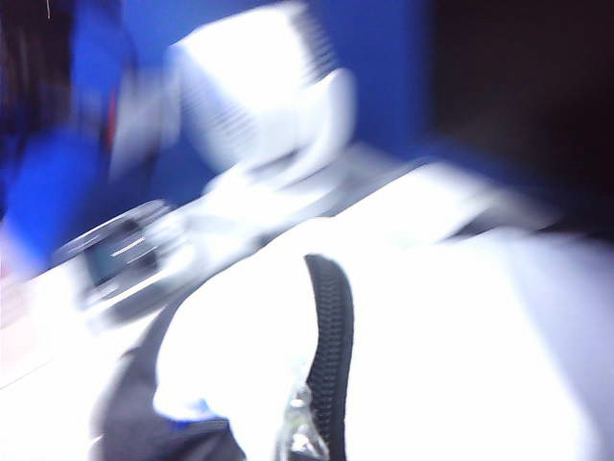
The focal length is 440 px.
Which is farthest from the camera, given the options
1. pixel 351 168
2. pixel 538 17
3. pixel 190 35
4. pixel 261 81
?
pixel 351 168

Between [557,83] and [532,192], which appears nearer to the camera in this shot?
[557,83]

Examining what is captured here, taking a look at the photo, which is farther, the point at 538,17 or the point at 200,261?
the point at 200,261

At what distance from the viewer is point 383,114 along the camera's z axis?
2.463ft

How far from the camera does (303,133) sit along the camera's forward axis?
0.586 m

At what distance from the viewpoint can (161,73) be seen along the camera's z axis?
64.6 centimetres

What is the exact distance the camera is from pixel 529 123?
402 mm

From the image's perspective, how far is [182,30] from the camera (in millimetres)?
640

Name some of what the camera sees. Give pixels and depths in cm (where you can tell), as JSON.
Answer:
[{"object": "fan", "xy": [260, 96], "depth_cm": 53.9}, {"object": "black zipper", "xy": [331, 336]}]

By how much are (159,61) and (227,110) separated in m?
0.136

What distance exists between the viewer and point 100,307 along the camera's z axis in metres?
0.571

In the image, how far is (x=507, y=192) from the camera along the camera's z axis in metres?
0.607

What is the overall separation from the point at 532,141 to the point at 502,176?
0.654ft

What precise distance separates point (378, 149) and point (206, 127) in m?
0.312

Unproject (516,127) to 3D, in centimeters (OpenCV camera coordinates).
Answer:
(19.3, -9.6, 41.4)

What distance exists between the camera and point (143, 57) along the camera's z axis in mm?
623

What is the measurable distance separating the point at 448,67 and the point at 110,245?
0.525 metres

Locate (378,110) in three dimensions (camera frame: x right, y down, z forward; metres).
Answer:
(0.114, -0.204, 0.754)
